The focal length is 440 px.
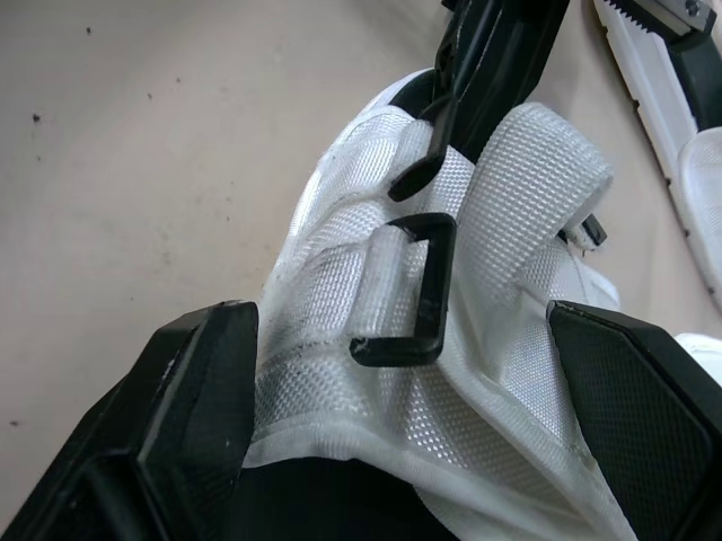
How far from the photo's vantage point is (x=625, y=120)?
0.269 m

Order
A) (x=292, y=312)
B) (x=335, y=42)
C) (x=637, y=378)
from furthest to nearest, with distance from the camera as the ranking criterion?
1. (x=335, y=42)
2. (x=292, y=312)
3. (x=637, y=378)

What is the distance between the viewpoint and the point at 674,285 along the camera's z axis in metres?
0.282

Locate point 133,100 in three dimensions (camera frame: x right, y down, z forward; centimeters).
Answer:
(-6.2, -4.7, 11.9)

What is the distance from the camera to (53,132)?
107mm

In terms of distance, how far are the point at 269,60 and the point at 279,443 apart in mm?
121

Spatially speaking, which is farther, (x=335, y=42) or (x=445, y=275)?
(x=335, y=42)

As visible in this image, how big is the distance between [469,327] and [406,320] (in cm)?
1.7

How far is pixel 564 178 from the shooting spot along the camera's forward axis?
0.085 metres

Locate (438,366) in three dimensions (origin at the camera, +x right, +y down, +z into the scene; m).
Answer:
(0.014, 0.017, 0.081)

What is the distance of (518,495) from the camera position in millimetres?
86

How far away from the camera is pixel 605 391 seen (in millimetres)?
81

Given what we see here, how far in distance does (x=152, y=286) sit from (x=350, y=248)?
5.3 centimetres

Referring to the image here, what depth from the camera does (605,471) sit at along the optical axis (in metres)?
0.079

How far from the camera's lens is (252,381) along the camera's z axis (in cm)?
8.5

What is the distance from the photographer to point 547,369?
94mm

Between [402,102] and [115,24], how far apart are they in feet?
0.276

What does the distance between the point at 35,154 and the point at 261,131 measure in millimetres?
59

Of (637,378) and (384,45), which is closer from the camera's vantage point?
(637,378)

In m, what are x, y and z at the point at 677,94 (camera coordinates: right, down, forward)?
(0.182, -0.104, 0.252)

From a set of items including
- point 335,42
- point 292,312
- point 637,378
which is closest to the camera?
point 637,378

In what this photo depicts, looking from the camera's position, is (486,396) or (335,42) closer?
(486,396)

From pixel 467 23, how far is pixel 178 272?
0.381ft
